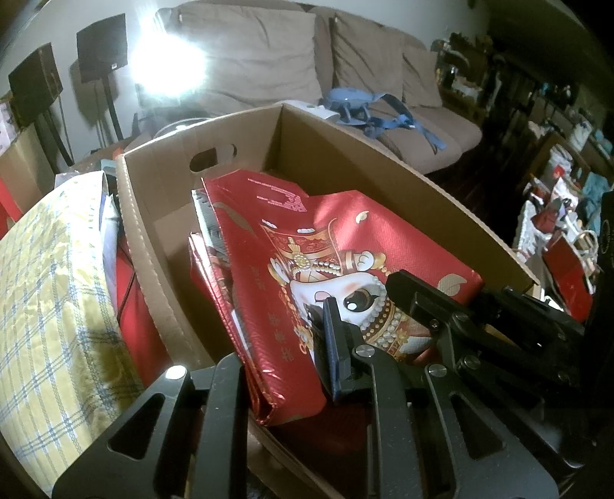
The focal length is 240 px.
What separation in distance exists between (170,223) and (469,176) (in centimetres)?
208.2

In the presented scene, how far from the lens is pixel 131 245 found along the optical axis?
0.119 metres

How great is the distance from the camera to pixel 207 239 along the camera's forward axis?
9.5 cm

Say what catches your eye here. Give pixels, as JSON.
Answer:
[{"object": "flattened red gift bag", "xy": [291, 268]}, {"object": "open cardboard box", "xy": [161, 245]}]

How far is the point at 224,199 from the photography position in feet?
0.447

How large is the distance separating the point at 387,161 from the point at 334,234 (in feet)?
0.356

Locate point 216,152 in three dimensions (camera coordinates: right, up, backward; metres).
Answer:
(-0.119, 0.128, -0.286)

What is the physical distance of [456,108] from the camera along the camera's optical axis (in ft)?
4.417

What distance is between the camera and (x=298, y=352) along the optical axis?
0.077 meters

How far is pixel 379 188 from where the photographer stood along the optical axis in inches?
9.45

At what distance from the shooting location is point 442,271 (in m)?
0.115

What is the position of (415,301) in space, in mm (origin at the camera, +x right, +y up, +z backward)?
(53, -26, -103)

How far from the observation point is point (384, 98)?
81.0 centimetres

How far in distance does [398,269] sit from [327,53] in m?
1.122

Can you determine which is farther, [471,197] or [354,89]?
[471,197]

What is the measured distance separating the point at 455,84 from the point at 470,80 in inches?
19.96

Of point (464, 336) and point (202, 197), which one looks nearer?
point (464, 336)

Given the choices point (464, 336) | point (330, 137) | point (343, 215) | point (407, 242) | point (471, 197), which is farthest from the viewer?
point (471, 197)
